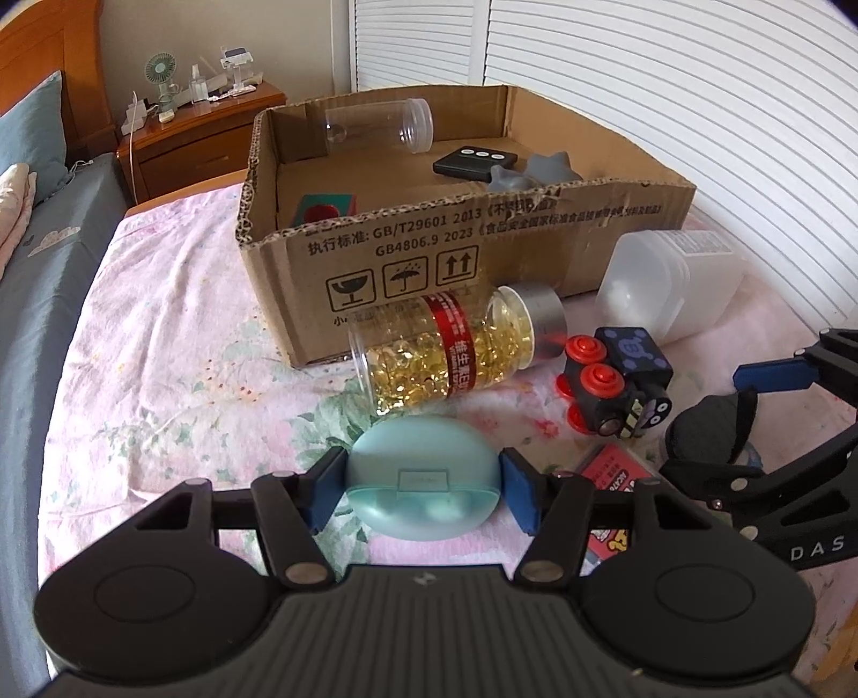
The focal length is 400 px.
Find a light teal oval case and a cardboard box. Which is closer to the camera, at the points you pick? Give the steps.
Light teal oval case: at (424, 475), depth ≈ 12.8 cm
Cardboard box: at (456, 253), depth ≈ 16.8 cm
Compare the depths: 12.8 < 16.8
Closer to the camera: light teal oval case
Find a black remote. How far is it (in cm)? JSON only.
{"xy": [475, 161], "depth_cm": 29.1}
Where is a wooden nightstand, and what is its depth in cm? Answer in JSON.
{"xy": [199, 135], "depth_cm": 77.0}
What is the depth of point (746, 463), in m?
0.157
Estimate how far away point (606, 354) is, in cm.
16.6
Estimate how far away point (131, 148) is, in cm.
67.6
